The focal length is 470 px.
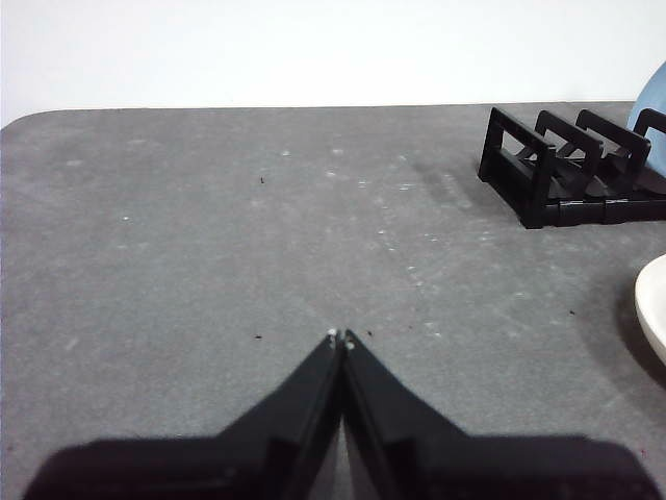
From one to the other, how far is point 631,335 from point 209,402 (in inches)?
10.75

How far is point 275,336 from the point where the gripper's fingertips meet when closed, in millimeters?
182

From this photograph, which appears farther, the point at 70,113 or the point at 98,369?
the point at 70,113

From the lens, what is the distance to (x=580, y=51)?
783mm

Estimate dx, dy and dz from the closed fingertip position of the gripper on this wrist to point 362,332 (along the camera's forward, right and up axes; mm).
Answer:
(182, 15, -28)

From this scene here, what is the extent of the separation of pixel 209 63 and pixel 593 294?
2.003 feet

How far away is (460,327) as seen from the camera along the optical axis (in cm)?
32.1

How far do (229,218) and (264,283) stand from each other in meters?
0.111

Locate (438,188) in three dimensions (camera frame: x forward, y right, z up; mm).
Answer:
(513, 106, 68)

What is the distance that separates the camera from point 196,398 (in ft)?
0.868

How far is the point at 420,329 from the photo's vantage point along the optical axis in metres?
0.318

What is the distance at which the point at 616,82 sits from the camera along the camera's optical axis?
32.41 inches

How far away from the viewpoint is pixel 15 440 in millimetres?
240

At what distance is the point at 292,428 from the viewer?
3.18 inches

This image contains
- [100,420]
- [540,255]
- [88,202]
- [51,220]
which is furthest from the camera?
[88,202]

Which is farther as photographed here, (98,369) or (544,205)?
(544,205)

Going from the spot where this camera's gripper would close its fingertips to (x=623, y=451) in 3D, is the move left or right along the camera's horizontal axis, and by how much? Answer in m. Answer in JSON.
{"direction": "right", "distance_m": 0.034}

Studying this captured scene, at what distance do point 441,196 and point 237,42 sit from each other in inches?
16.34

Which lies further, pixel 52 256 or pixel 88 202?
pixel 88 202

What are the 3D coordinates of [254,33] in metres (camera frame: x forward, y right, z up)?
(0.699, -0.127, 0.319)

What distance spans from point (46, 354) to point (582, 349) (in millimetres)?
335

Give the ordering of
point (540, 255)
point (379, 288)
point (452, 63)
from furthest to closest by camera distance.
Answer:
point (452, 63) → point (540, 255) → point (379, 288)

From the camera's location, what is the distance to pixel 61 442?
0.240m

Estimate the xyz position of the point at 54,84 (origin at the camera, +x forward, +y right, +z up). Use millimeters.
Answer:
(693, -418, 242)

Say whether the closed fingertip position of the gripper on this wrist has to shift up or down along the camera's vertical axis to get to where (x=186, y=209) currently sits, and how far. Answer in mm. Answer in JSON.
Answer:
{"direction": "up", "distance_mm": 66}

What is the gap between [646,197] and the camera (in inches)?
17.86

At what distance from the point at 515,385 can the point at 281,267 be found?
190mm
